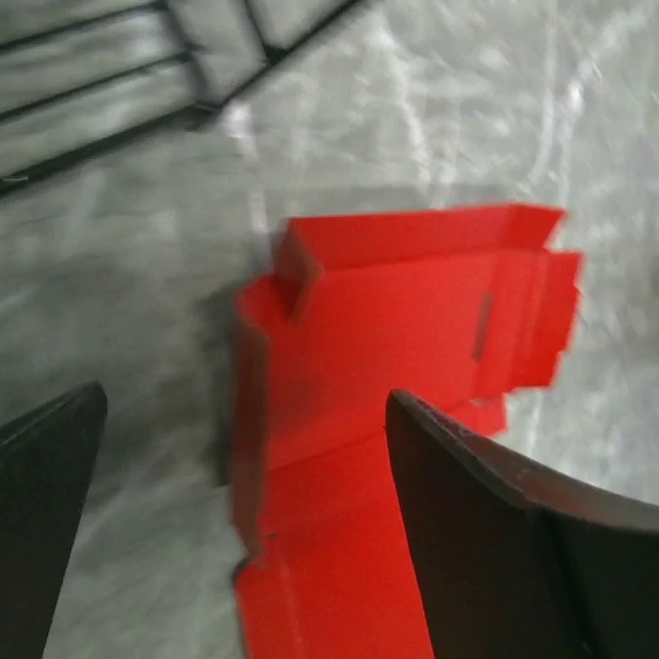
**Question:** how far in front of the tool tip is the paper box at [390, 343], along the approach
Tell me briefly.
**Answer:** Around 5.7cm forward.

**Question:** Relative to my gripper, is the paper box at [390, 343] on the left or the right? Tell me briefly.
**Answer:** right

